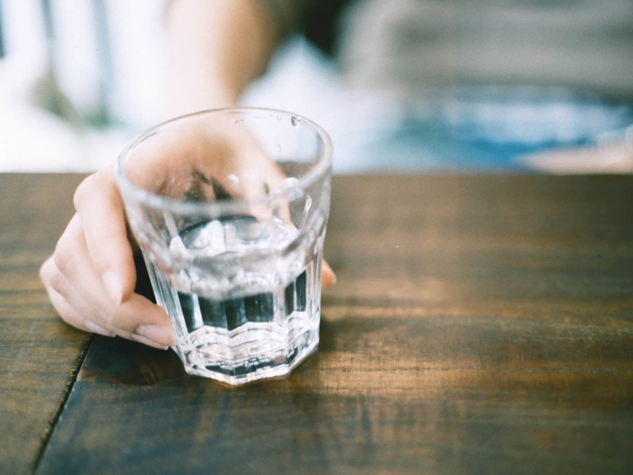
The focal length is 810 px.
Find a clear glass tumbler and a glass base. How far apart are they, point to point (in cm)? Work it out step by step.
Clear glass tumbler: pixel (232, 235), depth: about 33.3 cm
Glass base: pixel (243, 356), depth: about 32.7 cm
Difference across the image: about 4.9 cm
Depth difference = 33.3 - 32.7 = 0.6 cm
Straight-line distance = sqrt(difference across the image^2 + depth difference^2) = sqrt(4.9^2 + 0.6^2) = 4.9 cm
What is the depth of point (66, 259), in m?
0.353
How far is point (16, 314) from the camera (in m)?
0.363
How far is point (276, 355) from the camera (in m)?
0.328
